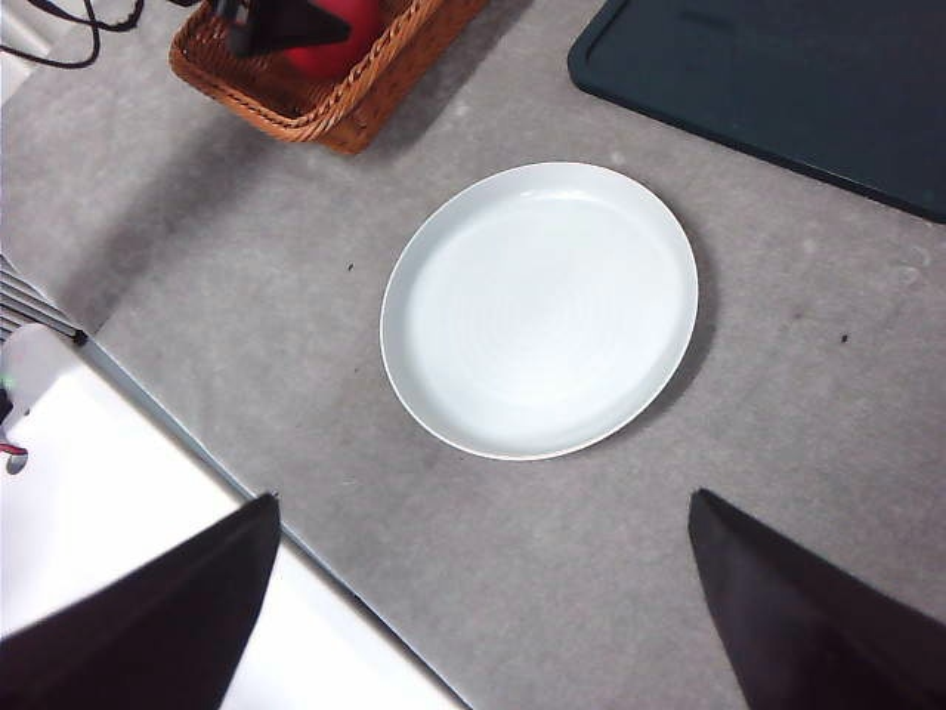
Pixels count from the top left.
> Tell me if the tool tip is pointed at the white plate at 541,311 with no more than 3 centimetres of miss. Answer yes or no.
No
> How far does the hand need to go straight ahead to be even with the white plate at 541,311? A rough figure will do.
27 centimetres
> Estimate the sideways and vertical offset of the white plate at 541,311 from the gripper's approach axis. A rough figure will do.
Right 3 centimetres; down 5 centimetres
